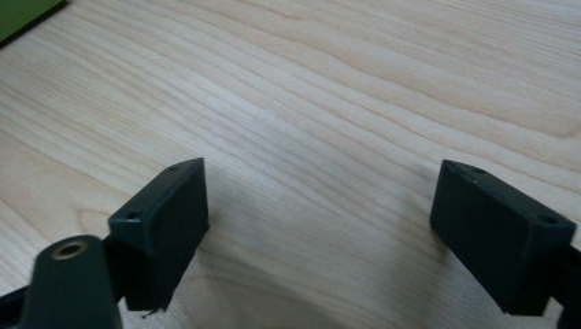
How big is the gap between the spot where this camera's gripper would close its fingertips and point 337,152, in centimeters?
1.7

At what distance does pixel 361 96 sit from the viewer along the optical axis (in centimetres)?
13.3

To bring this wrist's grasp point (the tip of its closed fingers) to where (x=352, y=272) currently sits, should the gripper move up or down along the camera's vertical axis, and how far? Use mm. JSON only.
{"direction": "down", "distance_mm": 29}

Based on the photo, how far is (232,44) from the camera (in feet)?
0.49

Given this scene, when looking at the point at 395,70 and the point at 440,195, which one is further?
the point at 395,70

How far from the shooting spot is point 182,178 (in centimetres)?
7.7

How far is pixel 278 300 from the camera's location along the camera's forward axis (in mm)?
94

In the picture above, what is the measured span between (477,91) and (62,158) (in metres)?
0.18

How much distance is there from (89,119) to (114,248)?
0.09 m

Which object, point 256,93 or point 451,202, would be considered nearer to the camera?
point 451,202

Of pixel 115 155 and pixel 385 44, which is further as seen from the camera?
pixel 385 44

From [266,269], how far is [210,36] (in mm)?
118

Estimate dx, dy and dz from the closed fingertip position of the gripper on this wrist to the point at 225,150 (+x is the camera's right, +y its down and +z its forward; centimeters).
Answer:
(-3.5, -1.2, 0.7)

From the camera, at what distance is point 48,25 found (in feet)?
0.50

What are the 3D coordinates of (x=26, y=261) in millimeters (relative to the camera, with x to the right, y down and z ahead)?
(-87, 32, 98)

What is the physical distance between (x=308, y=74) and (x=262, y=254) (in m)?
0.08

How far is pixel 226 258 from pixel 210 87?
0.08 m

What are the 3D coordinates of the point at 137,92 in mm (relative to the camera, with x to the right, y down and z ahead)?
(-68, -32, 133)

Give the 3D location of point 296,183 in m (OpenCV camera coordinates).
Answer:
(0.003, 0.007, 0.113)

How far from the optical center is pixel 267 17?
15.9cm

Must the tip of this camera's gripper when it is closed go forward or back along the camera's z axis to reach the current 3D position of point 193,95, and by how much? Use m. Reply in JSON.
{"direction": "forward", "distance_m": 0.021}

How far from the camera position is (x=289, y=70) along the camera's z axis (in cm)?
14.0

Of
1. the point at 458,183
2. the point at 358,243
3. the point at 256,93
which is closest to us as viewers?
the point at 458,183

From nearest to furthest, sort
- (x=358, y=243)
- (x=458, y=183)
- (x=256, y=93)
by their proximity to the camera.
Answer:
(x=458, y=183) → (x=358, y=243) → (x=256, y=93)

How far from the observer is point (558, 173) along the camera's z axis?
117 mm

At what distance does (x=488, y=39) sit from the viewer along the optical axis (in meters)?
0.15

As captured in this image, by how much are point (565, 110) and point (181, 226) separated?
0.541 feet
